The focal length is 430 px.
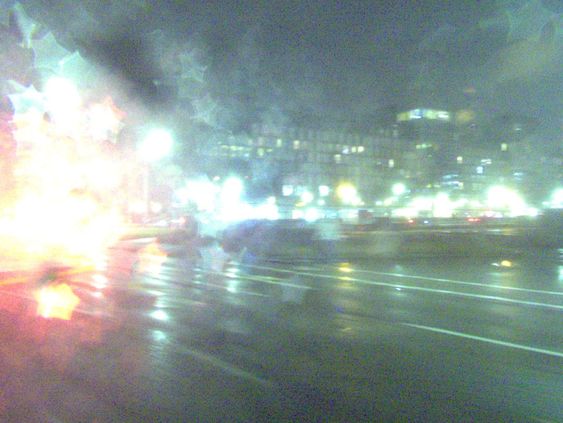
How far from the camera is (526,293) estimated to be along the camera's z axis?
9.14 meters

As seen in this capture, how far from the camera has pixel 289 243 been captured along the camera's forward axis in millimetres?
20369

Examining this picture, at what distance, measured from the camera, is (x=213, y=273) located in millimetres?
11365

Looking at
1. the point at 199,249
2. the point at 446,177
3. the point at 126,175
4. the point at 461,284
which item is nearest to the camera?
the point at 461,284

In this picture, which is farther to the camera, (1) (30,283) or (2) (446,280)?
(2) (446,280)

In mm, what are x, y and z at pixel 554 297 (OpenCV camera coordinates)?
(5251, 1606, 8857)

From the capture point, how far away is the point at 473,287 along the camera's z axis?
32.6 feet

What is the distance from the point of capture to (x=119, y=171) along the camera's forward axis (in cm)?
2875

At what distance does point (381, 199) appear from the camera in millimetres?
65160

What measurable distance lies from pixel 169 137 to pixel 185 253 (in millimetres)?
5734

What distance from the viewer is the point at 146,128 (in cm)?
1905

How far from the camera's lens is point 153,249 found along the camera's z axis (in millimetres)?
18533

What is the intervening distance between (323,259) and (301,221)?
1092 inches

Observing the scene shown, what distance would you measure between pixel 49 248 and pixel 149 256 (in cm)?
579

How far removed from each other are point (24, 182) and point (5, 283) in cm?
680

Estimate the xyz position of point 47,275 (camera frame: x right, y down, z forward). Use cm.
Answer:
(-613, 162, 1058)

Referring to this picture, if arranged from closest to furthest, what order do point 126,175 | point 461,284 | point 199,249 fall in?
1. point 461,284
2. point 199,249
3. point 126,175

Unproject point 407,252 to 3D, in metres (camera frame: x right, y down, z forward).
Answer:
(5.01, 1.60, 17.71)

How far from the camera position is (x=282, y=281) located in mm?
10415

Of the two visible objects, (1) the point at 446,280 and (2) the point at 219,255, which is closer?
(1) the point at 446,280

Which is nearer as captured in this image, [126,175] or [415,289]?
[415,289]

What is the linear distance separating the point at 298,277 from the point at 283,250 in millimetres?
6115

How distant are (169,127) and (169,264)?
25.7 ft
